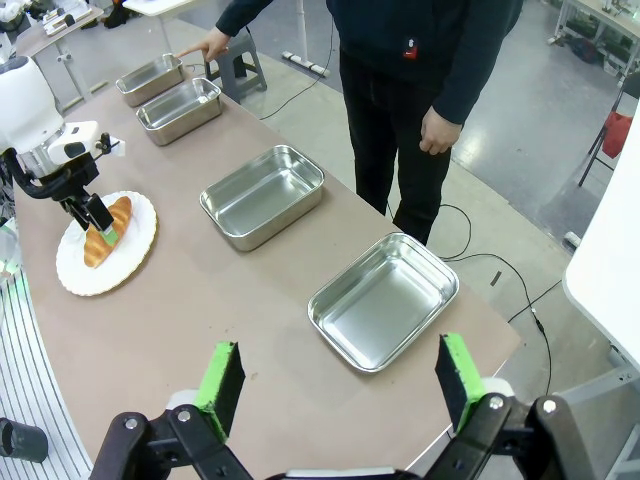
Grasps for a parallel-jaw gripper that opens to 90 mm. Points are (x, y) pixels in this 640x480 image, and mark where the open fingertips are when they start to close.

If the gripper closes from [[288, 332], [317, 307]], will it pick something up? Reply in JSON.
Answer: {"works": false, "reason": "finger_hits_object"}

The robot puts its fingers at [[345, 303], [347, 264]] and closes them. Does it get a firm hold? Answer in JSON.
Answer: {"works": false, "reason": "off_balance"}

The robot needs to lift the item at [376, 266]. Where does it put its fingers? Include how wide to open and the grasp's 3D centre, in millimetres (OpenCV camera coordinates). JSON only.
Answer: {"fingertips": [[392, 332], [421, 358]], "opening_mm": 53, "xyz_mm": [112, 129, 453]}

